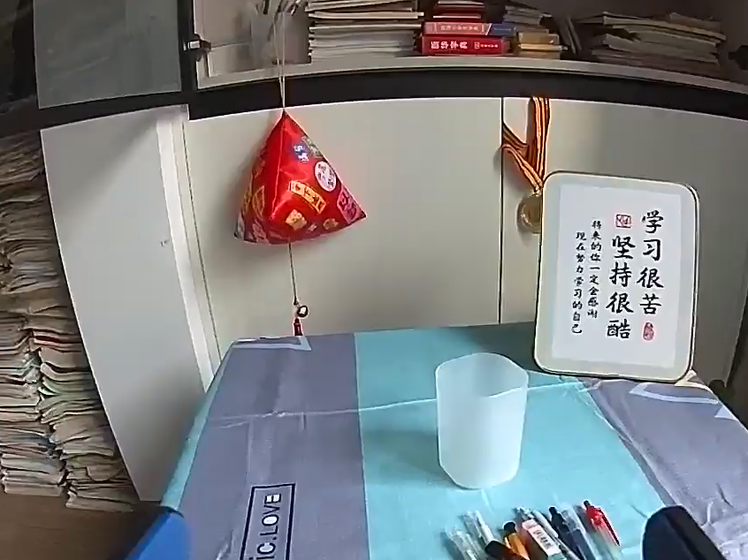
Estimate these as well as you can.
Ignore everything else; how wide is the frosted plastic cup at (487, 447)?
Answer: 71 mm.
